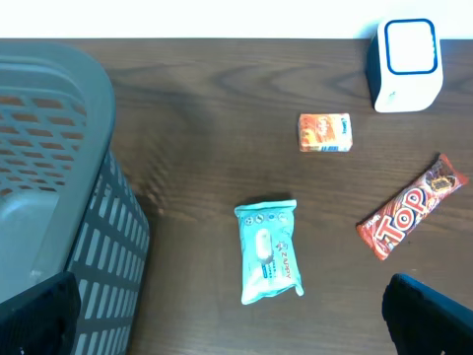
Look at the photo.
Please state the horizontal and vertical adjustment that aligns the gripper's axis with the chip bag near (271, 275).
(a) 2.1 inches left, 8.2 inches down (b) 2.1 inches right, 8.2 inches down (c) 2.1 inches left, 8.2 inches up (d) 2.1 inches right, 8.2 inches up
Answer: b
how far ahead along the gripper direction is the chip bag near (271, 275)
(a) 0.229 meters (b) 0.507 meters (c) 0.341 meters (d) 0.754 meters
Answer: a
